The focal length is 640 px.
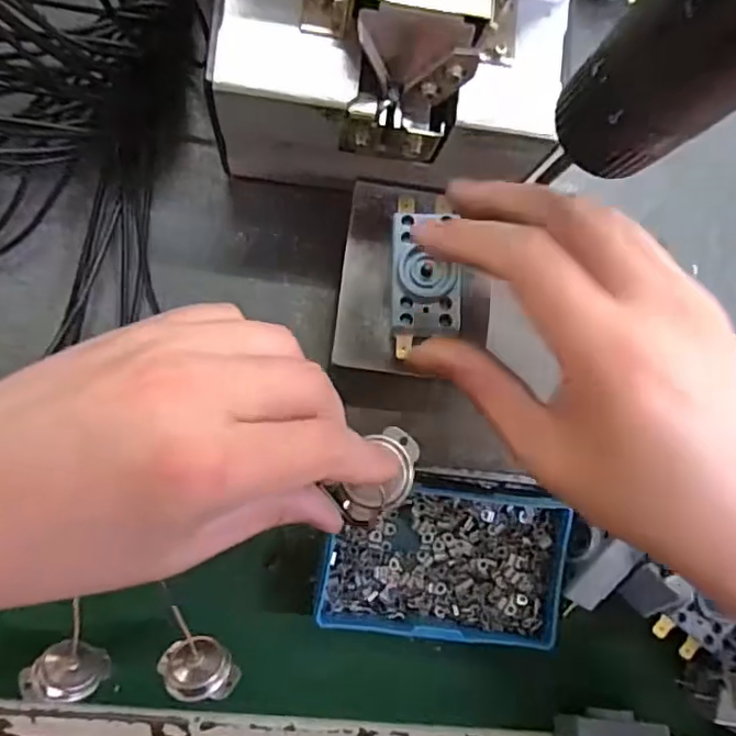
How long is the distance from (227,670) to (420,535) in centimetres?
10.7

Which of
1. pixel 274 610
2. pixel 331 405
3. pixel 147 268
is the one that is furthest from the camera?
pixel 274 610

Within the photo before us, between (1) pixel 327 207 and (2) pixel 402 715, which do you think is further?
(2) pixel 402 715

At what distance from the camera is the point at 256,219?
292mm

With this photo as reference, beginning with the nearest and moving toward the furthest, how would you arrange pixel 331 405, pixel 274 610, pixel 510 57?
pixel 331 405
pixel 510 57
pixel 274 610

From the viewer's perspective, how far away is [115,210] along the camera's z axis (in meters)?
0.277

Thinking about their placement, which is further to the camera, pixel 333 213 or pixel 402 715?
pixel 402 715

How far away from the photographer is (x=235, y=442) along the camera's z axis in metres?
0.171

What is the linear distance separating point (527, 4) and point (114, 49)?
162 millimetres

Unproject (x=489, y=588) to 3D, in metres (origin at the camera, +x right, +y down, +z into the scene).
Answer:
(0.060, 0.109, 0.314)

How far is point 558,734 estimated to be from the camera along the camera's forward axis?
319 millimetres

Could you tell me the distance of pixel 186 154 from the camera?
0.957 ft

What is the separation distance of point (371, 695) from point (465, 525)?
0.333 ft

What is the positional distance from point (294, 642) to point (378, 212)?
21.2 centimetres

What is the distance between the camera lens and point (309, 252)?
11.55 inches

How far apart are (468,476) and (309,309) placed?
0.113m

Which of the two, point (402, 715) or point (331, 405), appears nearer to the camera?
point (331, 405)

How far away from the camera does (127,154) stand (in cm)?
27.4

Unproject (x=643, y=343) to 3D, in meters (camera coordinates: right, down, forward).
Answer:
(0.078, -0.007, 0.181)

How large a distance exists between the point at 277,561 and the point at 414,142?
203 millimetres

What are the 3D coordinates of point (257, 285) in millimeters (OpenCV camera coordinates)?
(-50, -38, 287)

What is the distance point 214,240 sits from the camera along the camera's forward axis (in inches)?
11.46

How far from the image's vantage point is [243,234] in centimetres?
29.2
